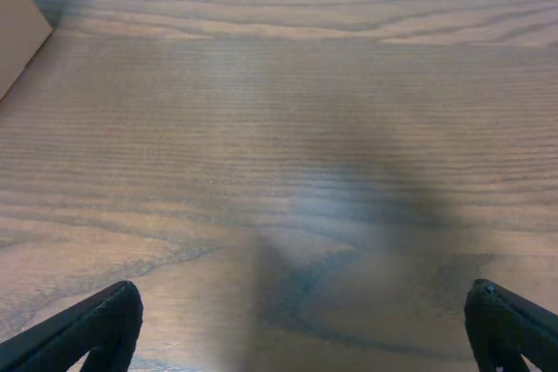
Q1. Along the gripper's forward direction, how far do the fingertips have left to the box near column 11, row 29 in centimetres?
A1. 20.7

Q2. lateral offset of the box near column 11, row 29 from the gripper fingers in centimetres? Use signs: + is right.
A2. -22.2

